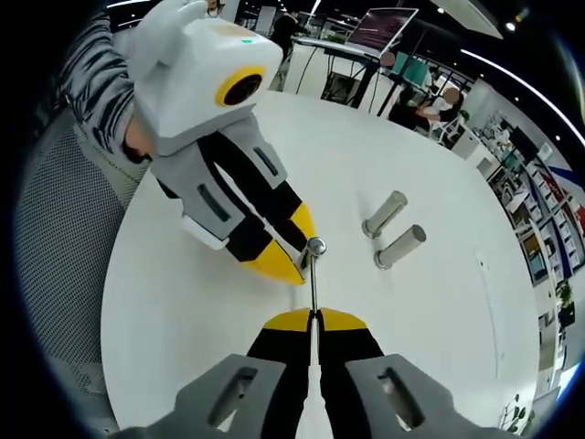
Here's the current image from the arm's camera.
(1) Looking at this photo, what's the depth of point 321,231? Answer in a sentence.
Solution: From where the picture was taken, point 321,231 is about 208 millimetres away.
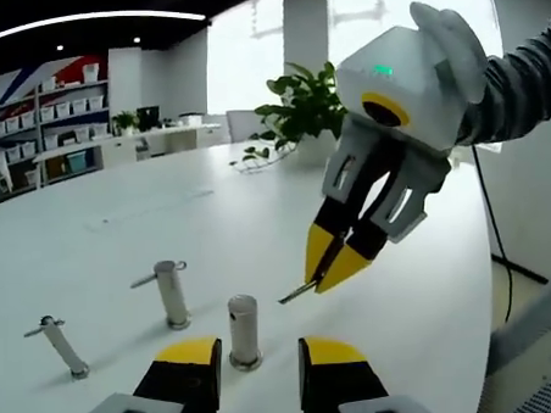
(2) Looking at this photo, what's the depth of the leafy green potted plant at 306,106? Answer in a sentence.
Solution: From where the picture was taken, the leafy green potted plant at 306,106 is about 764 millimetres away.
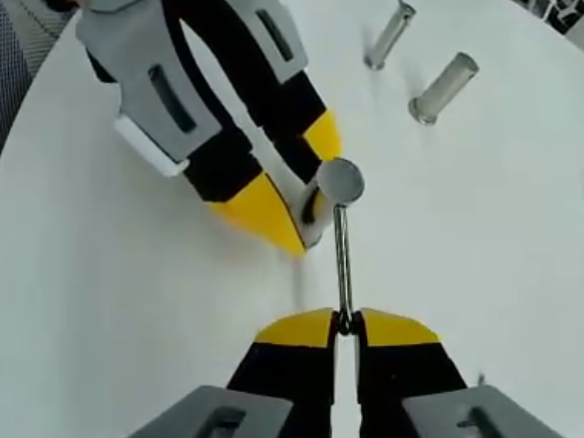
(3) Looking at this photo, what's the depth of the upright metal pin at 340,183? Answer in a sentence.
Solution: From where the picture was taken, the upright metal pin at 340,183 is about 122 millimetres away.
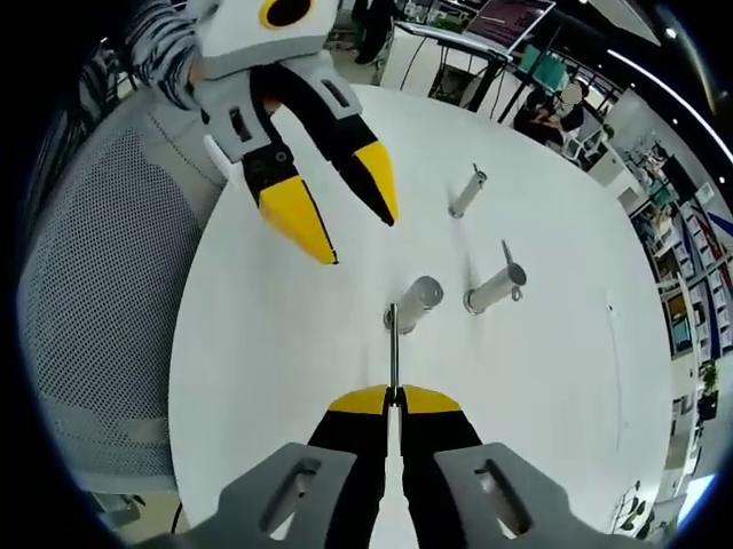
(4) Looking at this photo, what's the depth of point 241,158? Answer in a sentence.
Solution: From where the picture was taken, point 241,158 is about 87 millimetres away.
